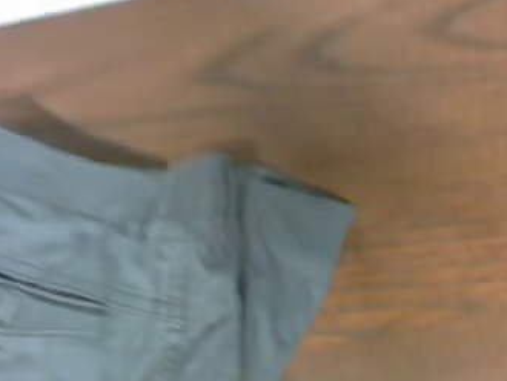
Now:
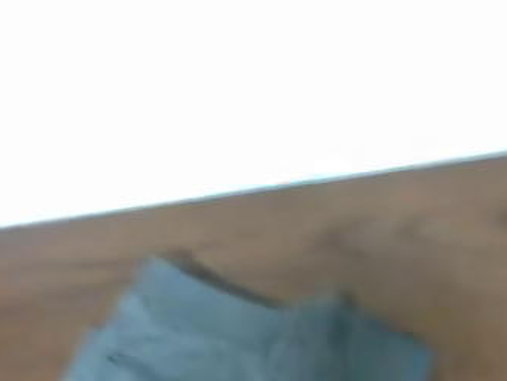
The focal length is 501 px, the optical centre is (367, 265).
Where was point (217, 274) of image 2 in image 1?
[73, 123]
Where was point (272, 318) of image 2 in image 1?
[146, 187]
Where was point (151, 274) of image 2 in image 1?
out of view
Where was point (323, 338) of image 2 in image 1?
[210, 213]
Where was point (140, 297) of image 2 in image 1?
out of view
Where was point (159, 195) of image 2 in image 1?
out of view
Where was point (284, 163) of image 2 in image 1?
out of view
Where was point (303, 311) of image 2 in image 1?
[182, 177]
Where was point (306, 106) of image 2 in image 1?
out of view
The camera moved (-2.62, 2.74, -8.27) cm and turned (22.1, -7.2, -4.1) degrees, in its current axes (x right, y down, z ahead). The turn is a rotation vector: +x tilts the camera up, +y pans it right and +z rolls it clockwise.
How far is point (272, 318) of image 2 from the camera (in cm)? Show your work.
In image 1: (146, 187)
Lens distortion: small
Corrected for the turn = (146, 187) rotated by (-22.1, 7.2, 4.1) degrees = (215, 369)
Shift in x = 215 - 272 = -57 px
Pixels from centre = 215 - 367 = -152 px
Depth = (focal length * move right - pixels from centre * move ahead) / shift = (501 * (-2.62) - (-152) * (-8.27)) / (-57) = (-1312.62 - 1257.04) / (-57) = -2569.66 / (-57) = 45.1 cm
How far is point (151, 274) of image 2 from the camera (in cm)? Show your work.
In image 1: out of view, so can't triangulate
Depth ≈ 45.9 cm
